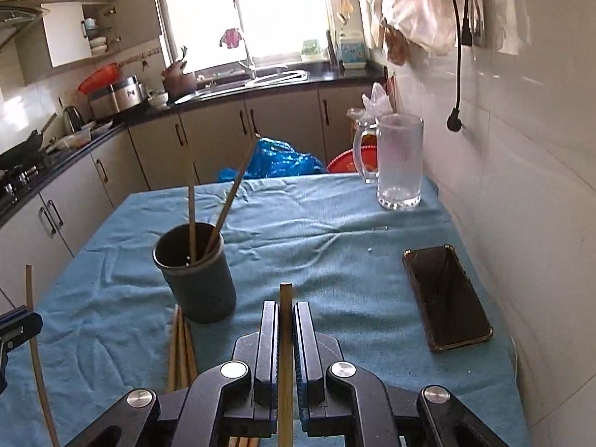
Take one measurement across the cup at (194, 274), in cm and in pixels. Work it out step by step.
Real size ≈ 12.4 cm
Endpoints: (182, 224), (206, 323)
Size in pixels = √((206 - 182)² + (323 - 224)²) = 102 px
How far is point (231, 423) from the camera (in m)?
0.062
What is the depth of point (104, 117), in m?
1.466
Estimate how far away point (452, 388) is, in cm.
23.4
